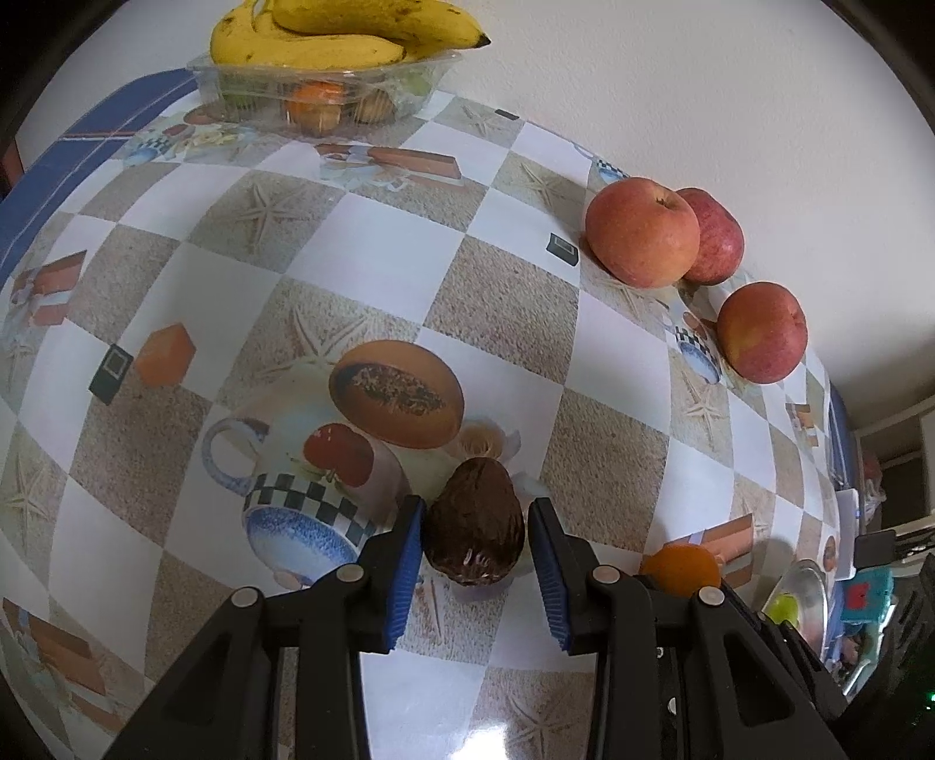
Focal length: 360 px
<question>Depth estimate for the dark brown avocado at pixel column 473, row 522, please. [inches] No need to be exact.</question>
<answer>4 inches</answer>
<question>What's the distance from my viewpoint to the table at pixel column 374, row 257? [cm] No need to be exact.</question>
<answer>15 centimetres</answer>
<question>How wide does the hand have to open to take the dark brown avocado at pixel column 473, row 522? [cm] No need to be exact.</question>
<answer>4 centimetres</answer>
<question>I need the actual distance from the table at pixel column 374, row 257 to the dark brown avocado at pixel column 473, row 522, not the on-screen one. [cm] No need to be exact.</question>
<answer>12 centimetres</answer>
